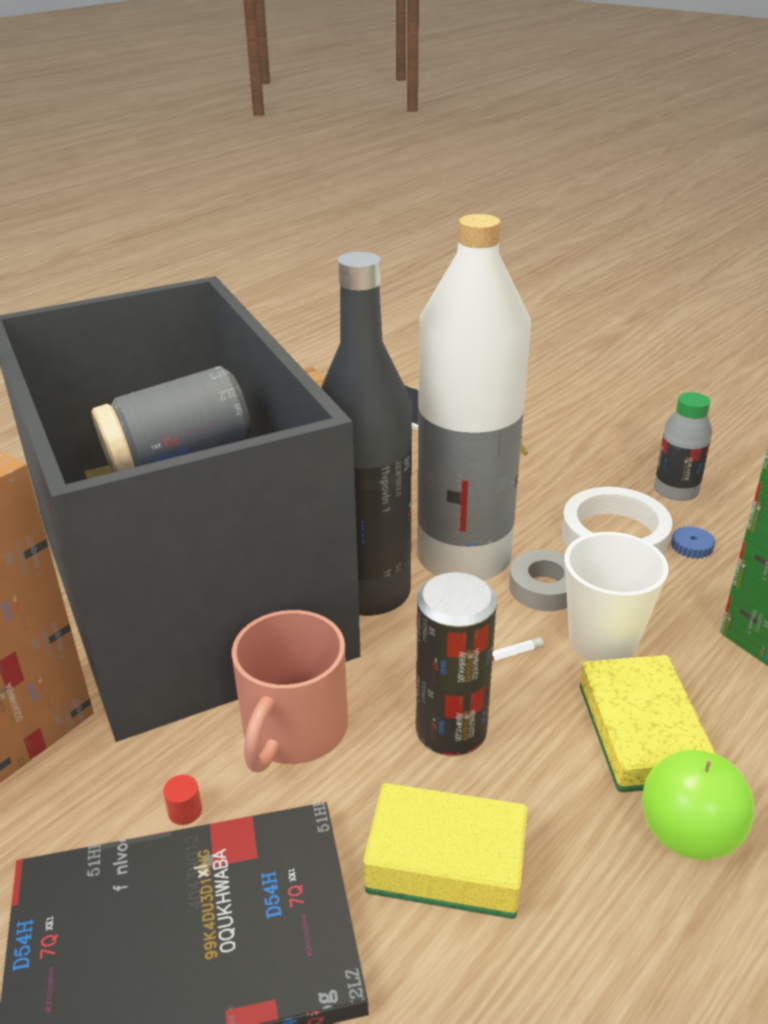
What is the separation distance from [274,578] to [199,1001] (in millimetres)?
276

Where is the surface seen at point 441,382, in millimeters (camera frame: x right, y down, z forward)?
(45, -102, 741)

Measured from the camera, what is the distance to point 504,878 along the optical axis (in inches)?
22.25

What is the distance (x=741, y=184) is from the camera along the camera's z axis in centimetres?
181.2

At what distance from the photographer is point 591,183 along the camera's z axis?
1829 mm

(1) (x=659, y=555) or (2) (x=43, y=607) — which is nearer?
(2) (x=43, y=607)

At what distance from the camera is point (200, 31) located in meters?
3.400

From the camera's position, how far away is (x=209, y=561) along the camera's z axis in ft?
2.134

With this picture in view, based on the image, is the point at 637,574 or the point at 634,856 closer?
the point at 634,856

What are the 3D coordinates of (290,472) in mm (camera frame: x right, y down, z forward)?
(-64, -27, 642)

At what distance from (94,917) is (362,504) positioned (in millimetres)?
343

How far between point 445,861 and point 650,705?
20.5cm

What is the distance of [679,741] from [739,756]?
2.28 inches

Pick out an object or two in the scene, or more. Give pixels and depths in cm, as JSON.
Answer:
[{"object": "cup", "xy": [606, 612], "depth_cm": 71.7}, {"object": "bottle", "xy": [684, 448], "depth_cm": 91.2}]

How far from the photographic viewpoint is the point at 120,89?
2.596 m

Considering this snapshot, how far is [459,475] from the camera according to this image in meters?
0.781

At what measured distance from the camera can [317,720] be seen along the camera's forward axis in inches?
26.07

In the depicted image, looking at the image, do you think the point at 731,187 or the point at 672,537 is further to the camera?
the point at 731,187
